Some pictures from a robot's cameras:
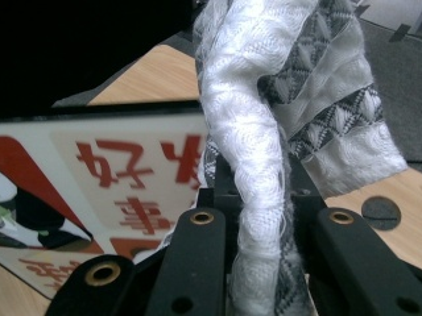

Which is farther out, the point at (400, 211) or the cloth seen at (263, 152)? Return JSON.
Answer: {"answer": "point at (400, 211)"}
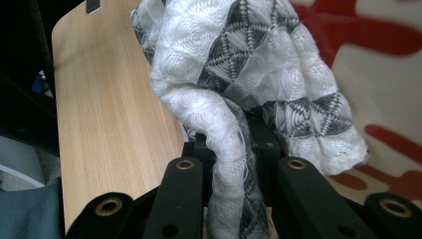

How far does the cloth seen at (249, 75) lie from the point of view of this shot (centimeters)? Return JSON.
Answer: {"answer_cm": 8}
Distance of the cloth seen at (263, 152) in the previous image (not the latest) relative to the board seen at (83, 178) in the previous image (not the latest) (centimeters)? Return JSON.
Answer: {"answer_cm": 16}
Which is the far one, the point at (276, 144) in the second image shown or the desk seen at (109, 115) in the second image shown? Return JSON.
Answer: {"answer": "desk seen at (109, 115) in the second image shown"}
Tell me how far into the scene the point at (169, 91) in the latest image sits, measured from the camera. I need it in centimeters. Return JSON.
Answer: {"answer_cm": 8}
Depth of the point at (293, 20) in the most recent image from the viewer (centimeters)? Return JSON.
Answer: {"answer_cm": 8}
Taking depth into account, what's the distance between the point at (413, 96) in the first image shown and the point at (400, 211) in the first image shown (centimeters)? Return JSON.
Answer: {"answer_cm": 106}
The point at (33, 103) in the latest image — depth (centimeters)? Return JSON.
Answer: {"answer_cm": 27}
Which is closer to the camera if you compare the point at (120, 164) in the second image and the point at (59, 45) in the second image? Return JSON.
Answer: {"answer": "point at (120, 164) in the second image"}
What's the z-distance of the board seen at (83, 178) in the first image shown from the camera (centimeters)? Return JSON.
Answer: {"answer_cm": 20}
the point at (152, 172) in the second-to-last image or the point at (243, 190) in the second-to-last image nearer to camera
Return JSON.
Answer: {"answer": "point at (243, 190) in the second-to-last image"}
